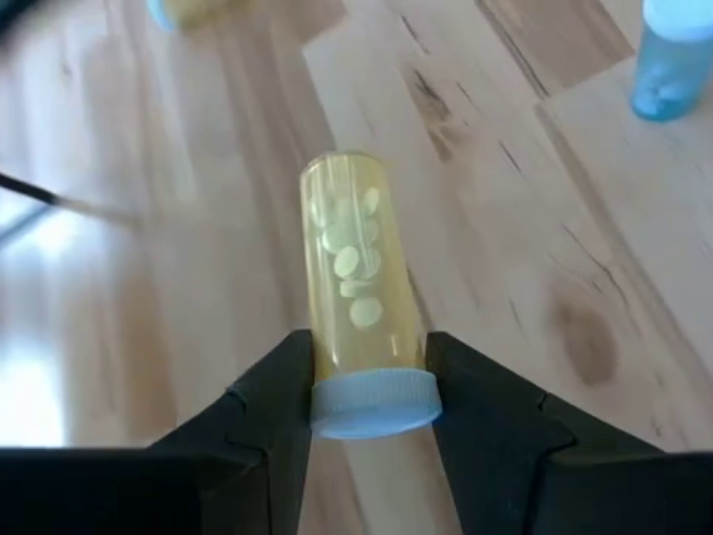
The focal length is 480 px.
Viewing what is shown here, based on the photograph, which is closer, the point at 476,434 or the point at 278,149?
the point at 476,434

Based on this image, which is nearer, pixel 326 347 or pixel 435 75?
pixel 326 347

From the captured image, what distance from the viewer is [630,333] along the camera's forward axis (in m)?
0.18

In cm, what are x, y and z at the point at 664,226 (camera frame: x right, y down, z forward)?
(11.3, -1.5, 18.1)

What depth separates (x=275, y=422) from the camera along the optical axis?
0.06m

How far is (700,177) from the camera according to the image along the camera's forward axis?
180mm

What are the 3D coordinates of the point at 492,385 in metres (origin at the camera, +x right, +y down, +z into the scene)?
(0.022, 0.019, 0.078)

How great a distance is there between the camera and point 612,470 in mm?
49

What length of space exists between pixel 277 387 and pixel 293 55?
0.24m

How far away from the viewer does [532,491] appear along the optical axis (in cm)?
6.3

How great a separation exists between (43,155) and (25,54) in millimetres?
110

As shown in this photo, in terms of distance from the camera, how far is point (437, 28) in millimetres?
236

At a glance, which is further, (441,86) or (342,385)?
(441,86)

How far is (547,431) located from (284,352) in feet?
0.15

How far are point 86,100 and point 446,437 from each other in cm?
35.8

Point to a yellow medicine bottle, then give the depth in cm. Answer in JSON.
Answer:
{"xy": [354, 268], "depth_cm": 10.8}

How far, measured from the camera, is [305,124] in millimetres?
255

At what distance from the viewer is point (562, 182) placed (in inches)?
7.82
